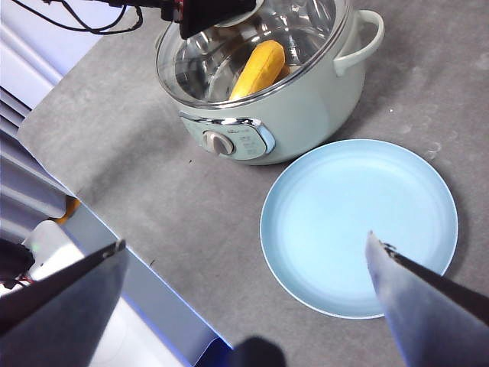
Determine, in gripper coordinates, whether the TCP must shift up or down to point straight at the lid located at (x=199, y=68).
up

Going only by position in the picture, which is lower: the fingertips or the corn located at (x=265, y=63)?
the fingertips

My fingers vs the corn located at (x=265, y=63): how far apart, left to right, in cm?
right by 2.0 cm

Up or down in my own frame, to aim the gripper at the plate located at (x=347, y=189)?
down

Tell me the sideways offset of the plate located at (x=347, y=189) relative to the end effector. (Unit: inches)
right by 4.5 in

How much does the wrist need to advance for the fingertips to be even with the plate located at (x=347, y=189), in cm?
approximately 25.8 cm

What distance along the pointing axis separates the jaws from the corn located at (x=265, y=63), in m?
approximately 0.355 m

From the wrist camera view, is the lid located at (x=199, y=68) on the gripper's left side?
yes

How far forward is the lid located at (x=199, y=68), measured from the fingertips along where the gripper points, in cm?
approximately 39.3 cm

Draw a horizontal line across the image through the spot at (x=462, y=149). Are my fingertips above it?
no

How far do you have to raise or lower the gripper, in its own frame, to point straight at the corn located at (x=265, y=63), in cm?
up by 5.5 cm

